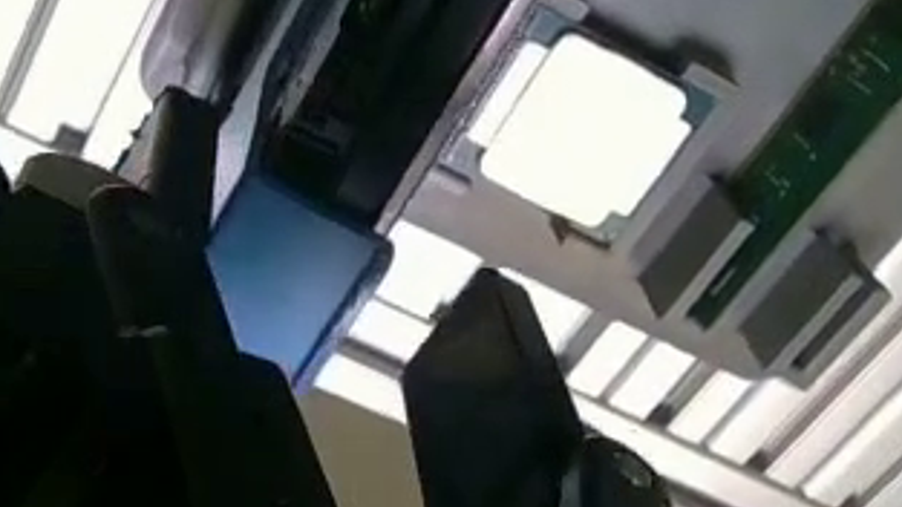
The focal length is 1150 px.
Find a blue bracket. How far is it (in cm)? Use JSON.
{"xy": [292, 277], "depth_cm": 14.0}
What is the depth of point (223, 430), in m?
0.090
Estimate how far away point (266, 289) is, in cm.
14.1
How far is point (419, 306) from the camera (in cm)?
33.1
